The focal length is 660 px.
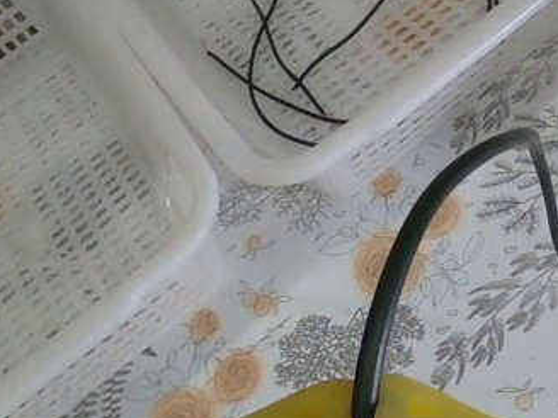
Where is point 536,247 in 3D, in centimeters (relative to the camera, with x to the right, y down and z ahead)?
(14.1, 2.1, 35.2)

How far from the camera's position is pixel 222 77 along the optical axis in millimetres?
480

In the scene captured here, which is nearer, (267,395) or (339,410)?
(339,410)

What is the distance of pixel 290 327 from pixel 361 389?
30.4cm

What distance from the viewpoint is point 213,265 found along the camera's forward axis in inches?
14.52

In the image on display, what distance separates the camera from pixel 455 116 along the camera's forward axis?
0.403 meters

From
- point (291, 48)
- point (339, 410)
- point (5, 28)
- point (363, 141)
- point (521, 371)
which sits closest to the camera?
point (339, 410)

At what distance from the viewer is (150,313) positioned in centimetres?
35.1

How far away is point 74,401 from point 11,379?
9.8 centimetres

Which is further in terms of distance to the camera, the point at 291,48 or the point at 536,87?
the point at 291,48

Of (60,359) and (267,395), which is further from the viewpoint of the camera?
(267,395)

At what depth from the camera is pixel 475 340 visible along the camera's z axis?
0.343m

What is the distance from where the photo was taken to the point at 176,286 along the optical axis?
346mm

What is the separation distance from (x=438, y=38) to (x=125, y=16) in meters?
0.200

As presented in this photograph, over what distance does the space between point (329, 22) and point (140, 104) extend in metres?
0.175

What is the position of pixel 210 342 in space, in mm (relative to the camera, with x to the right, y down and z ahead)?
(-39, 78, 400)

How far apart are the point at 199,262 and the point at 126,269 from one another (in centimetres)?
10.6

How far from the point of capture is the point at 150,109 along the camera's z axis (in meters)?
0.356

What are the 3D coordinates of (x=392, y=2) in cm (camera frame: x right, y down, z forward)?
(8.1, -14.8, 46.1)

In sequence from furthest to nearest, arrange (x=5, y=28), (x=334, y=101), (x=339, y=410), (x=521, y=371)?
1. (x=5, y=28)
2. (x=334, y=101)
3. (x=521, y=371)
4. (x=339, y=410)

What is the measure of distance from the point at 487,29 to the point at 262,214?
188mm

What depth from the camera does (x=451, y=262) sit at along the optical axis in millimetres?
366

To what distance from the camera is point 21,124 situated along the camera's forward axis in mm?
541
